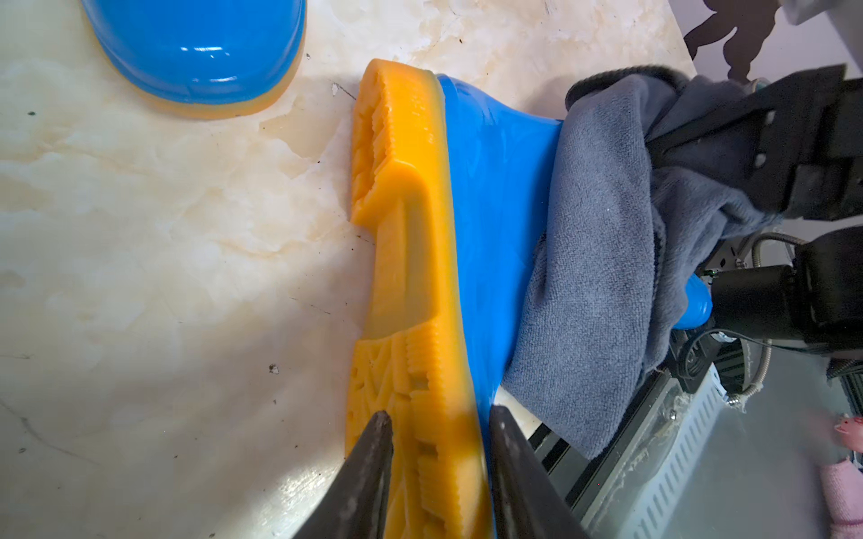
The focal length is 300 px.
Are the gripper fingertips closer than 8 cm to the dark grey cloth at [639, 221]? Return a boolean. false
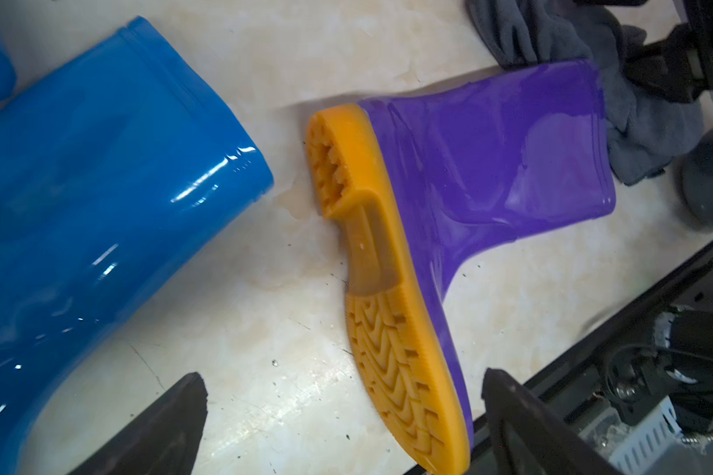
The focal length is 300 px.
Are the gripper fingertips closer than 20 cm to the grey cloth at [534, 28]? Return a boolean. false
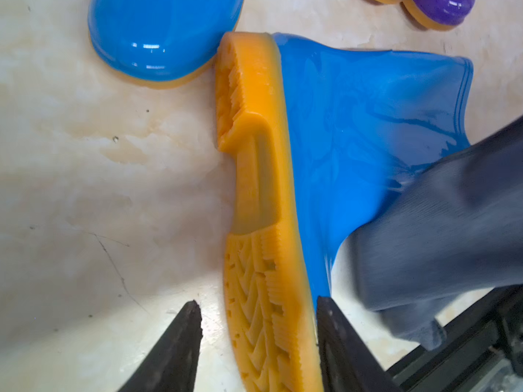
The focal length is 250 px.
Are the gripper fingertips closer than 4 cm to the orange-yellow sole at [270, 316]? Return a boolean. true
